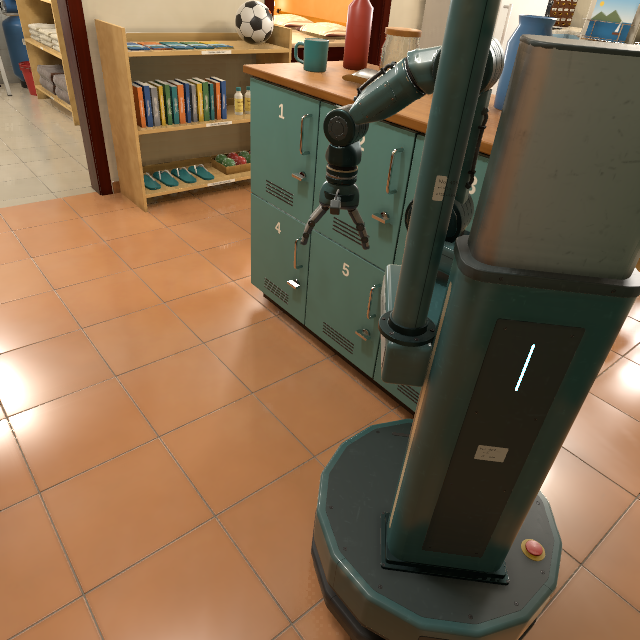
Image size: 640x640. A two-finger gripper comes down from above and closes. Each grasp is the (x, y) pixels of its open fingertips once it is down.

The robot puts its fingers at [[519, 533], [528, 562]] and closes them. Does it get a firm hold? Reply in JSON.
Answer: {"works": false, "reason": "slips"}

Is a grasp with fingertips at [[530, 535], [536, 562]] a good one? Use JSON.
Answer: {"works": true}

